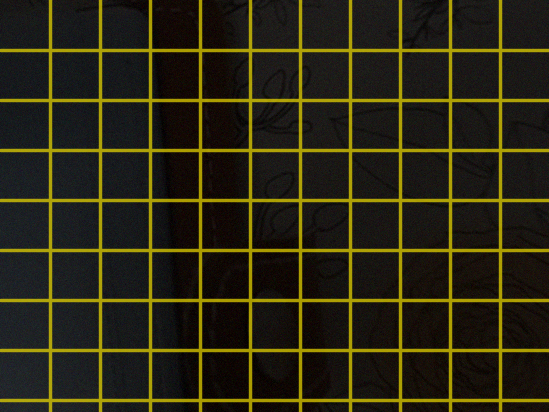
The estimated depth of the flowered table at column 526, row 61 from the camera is 11.2 centimetres.
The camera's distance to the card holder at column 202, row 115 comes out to 11.5 centimetres.
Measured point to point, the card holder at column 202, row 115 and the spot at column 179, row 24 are 1.6 centimetres apart.
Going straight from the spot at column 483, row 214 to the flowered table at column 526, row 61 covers 2.4 centimetres.
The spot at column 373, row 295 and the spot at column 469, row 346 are 1.7 centimetres apart.
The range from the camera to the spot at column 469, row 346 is 11.1 centimetres.
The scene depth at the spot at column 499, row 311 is 11.1 centimetres.
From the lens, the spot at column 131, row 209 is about 11.5 centimetres away.
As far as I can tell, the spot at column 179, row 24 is 11.7 centimetres from the camera.
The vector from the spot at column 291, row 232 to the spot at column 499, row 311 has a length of 3.5 centimetres.
